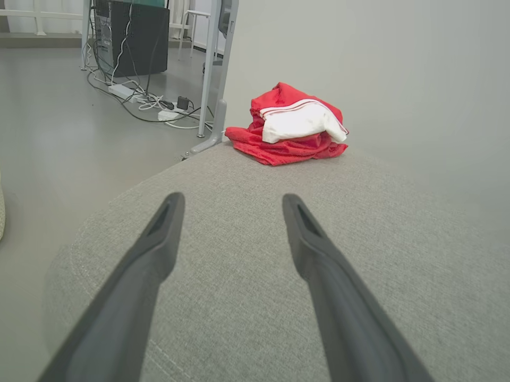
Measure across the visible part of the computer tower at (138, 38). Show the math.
Real size ≈ 44.3 cm
Edges: (96, 37), (167, 40)
Apparent size = √((167 - 96)² + (40 - 37)²) = 71 px
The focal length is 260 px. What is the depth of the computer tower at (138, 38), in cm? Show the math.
Distance = focal length × real size / apparent size = 260 × 44.3 / 71 = 162.2 cm
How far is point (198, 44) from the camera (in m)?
2.836
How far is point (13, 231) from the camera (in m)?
0.652
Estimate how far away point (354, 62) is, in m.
0.722
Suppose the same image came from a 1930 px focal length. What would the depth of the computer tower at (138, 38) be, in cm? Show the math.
Distance = focal length × real size / apparent size = 1930 × 44.3 / 71 = 1204.2 cm
